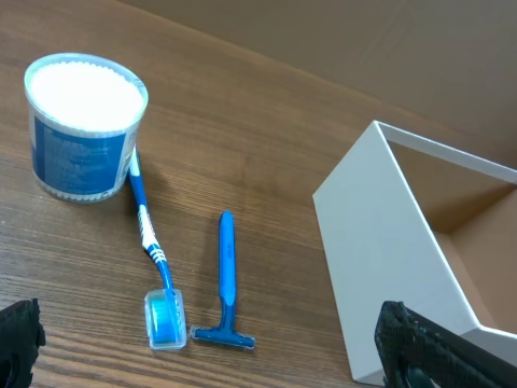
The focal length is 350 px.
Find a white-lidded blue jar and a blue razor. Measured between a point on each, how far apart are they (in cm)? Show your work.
White-lidded blue jar: pixel (86, 95), depth ≈ 23.4 cm
Blue razor: pixel (223, 335), depth ≈ 23.1 cm
Difference across the image ≈ 18.4 cm
Depth difference = 23.4 − 23.1 = 0.3 cm
Total distance = √(difference across the image² + depth difference²) = √(18.4² + 0.3²) = 18.4 cm
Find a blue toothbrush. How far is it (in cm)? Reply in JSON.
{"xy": [165, 321], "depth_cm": 22.3}
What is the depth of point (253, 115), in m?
0.441
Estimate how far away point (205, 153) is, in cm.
36.0
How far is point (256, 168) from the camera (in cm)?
37.1
